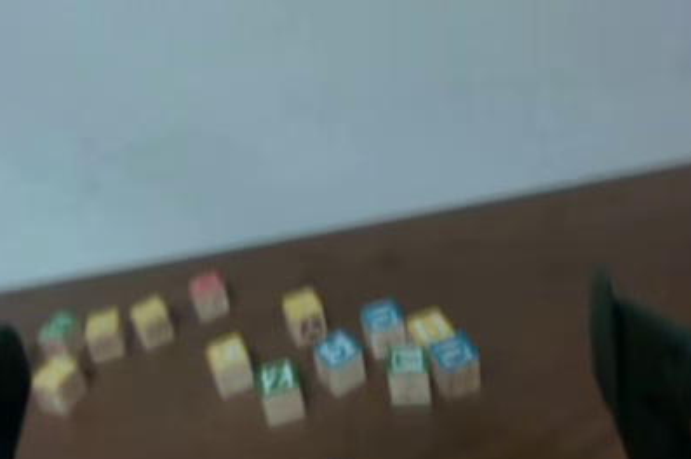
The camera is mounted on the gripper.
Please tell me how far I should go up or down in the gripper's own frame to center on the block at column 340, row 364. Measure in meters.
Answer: For the arm to point straight at the block at column 340, row 364, its up/down shift in the gripper's frame is 0.262m down.
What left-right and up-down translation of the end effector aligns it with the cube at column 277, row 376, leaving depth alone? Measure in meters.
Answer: The planar move that aligns the end effector with the cube at column 277, row 376 is 0.015m to the left and 0.270m down.
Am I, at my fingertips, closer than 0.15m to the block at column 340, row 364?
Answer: Nope
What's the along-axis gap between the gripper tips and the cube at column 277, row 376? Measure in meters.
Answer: The forward offset of the cube at column 277, row 376 from the gripper's fingertips along the tool axis is 0.258m.
